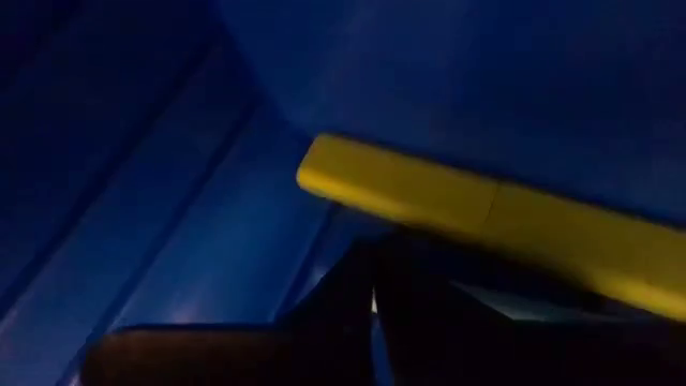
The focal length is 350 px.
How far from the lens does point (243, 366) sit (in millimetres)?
36

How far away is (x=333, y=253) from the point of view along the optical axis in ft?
0.411

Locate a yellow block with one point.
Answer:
[450,209]

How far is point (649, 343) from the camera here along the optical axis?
3.5 centimetres

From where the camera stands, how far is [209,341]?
35 mm

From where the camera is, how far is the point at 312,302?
2.53 inches

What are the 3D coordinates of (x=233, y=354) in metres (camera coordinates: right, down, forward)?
(-0.011, 0.016, 0.035)

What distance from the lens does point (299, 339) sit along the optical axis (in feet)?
0.114

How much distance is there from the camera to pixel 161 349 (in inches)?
1.38

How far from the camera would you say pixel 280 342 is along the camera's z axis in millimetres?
35
